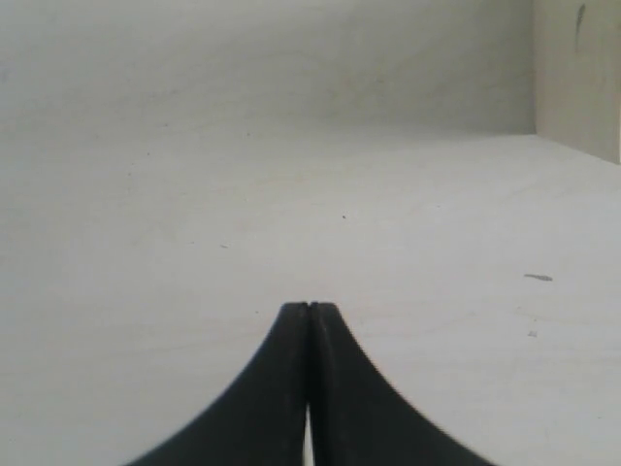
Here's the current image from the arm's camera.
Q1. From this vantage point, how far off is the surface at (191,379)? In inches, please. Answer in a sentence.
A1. The camera sees the surface at (191,379) at a depth of 11.2 in.

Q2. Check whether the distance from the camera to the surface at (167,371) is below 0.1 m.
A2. No.

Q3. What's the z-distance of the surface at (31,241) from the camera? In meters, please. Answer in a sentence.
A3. Seen from the camera, the surface at (31,241) lies at a depth of 0.272 m.

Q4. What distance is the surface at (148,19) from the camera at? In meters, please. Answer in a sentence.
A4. Measured from the camera, the surface at (148,19) is 0.232 m away.

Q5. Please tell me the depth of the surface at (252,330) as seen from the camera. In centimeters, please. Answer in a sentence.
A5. From the viewpoint of this photo, the surface at (252,330) is 27.2 cm away.

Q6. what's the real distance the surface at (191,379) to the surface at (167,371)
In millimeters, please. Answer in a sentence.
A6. The surface at (191,379) and the surface at (167,371) sit about 15 mm from each other.

